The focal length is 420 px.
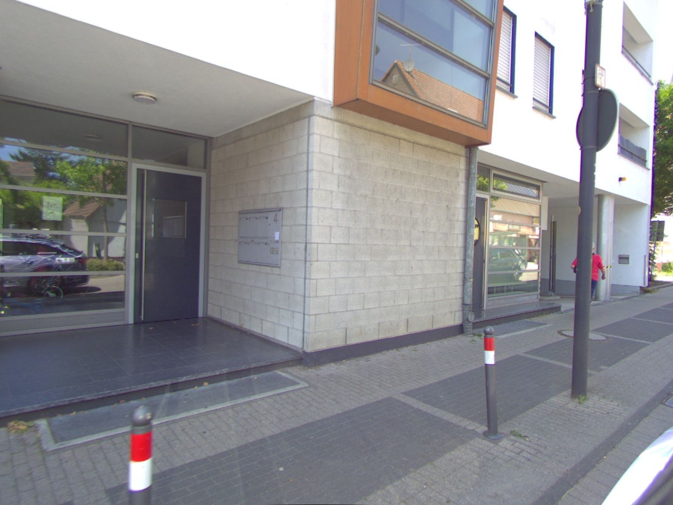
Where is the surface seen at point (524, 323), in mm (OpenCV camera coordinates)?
(3556, 1287, 8075)

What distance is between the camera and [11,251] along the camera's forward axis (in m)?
10.7

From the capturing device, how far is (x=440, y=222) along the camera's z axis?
6416mm

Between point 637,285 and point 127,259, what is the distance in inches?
634

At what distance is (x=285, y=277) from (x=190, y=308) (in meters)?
2.30

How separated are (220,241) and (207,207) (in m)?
0.65

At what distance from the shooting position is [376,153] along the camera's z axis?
17.8ft

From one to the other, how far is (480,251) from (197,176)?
18.1 feet

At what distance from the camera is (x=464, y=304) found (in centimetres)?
686

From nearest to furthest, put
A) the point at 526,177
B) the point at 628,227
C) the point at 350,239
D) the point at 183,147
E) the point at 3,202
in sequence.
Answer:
the point at 350,239 < the point at 183,147 < the point at 526,177 < the point at 3,202 < the point at 628,227

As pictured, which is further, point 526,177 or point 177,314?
point 526,177

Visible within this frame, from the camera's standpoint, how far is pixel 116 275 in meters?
5.95

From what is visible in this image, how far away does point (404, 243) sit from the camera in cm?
586

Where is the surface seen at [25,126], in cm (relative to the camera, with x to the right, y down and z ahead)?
(-486, -189, 630)

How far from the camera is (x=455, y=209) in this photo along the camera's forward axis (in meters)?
6.67

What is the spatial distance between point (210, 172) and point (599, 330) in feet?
24.1

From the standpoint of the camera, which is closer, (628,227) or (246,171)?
(246,171)

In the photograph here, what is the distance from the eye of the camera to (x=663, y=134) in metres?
16.5

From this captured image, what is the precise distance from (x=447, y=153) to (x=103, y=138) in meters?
5.71

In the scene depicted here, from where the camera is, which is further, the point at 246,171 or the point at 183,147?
the point at 183,147

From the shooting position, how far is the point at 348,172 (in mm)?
5084

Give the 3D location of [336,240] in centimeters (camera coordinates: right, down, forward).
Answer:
(-1, -13, 502)

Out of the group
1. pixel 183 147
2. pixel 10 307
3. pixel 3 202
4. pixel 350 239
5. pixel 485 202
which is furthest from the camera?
pixel 3 202
